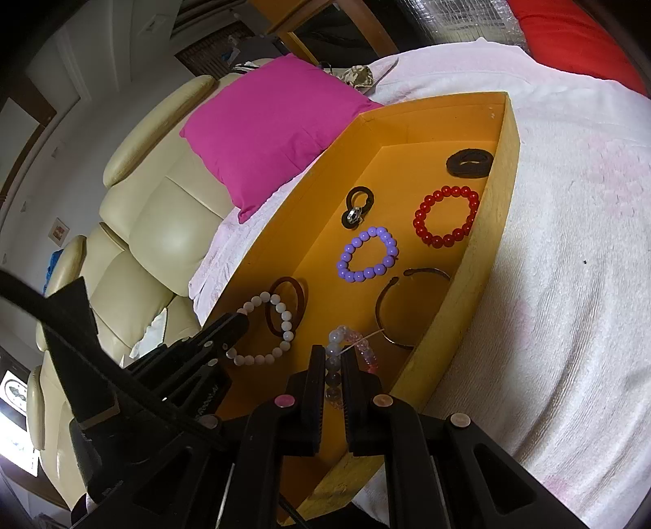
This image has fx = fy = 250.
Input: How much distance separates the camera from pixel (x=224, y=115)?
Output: 42.5 cm
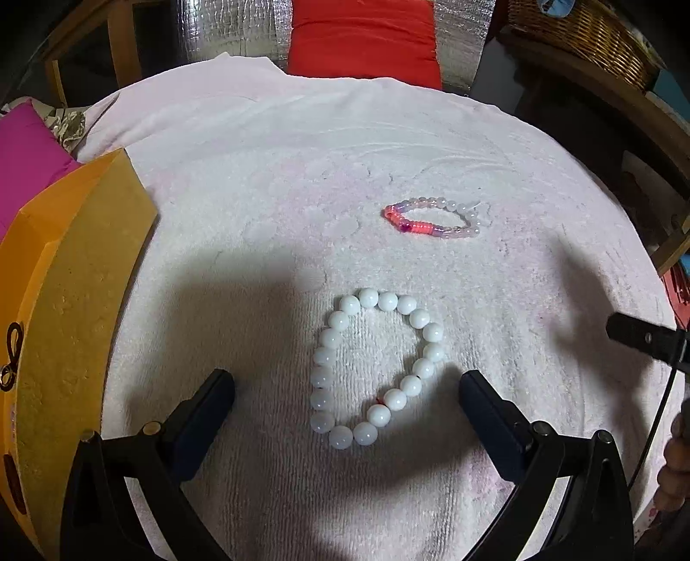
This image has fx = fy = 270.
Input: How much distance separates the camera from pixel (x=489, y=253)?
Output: 14.9 cm
